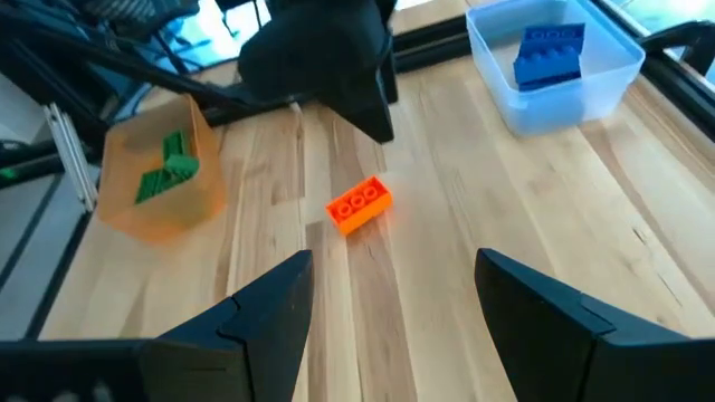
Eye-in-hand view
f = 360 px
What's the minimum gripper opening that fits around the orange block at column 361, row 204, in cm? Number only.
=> 3.7
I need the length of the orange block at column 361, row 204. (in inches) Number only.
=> 2.6
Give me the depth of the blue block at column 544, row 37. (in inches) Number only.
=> 16.5
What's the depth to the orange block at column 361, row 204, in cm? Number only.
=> 37.2
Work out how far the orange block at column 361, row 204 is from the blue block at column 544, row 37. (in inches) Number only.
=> 11.6
